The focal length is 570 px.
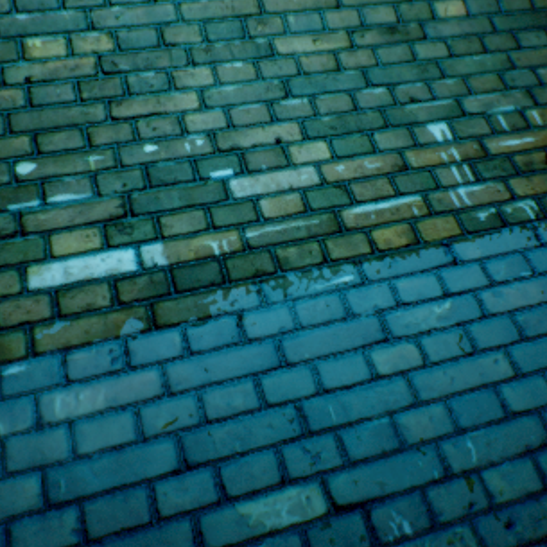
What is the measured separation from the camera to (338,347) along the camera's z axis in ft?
5.21

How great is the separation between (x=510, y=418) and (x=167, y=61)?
155 centimetres

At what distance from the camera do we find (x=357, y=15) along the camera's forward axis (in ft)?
7.15

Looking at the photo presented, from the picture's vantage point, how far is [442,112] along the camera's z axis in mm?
2078

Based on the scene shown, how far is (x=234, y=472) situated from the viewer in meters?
1.39

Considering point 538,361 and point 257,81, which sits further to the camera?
point 257,81

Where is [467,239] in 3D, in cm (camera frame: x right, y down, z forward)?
(61, -11, 183)

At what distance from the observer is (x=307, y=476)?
1.41 metres

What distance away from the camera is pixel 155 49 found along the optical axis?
1.96m

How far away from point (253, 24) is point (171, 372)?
1325 millimetres

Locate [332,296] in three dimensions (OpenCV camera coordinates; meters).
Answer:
(0.17, 0.06, 1.66)

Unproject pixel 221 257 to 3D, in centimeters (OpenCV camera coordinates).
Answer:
(-16, -5, 167)

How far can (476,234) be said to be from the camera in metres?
1.84

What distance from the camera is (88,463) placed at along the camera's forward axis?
1353mm

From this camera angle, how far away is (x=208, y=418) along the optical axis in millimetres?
1442

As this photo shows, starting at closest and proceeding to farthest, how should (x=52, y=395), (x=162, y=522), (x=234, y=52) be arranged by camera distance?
(x=162, y=522), (x=52, y=395), (x=234, y=52)

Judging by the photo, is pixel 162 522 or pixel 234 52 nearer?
pixel 162 522

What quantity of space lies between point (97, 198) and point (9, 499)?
2.77 ft

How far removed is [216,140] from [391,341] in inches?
33.5

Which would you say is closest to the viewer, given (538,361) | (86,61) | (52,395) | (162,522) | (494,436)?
(162,522)

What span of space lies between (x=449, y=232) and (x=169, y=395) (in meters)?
1.00

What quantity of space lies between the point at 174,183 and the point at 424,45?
1.15m

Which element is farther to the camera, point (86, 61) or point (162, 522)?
point (86, 61)
